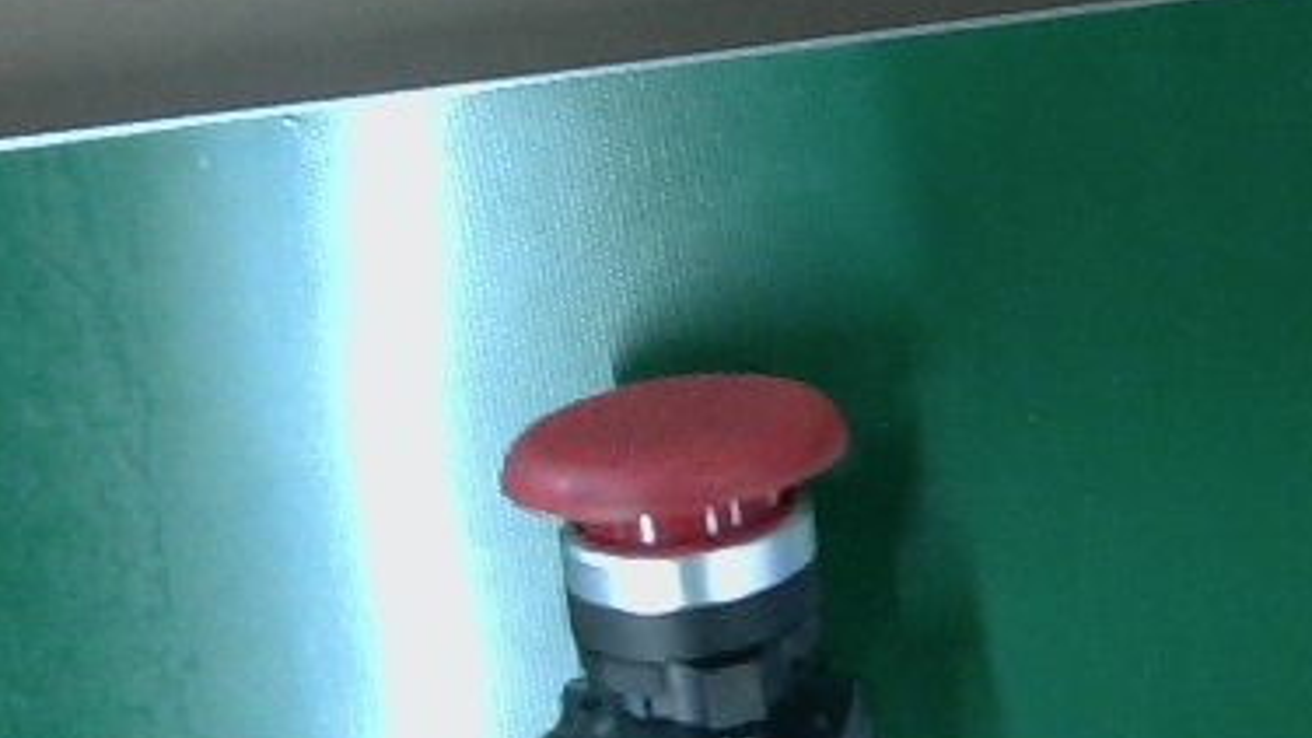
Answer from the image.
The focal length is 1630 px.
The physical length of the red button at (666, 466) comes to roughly 4 centimetres.
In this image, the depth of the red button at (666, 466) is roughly 18 centimetres.
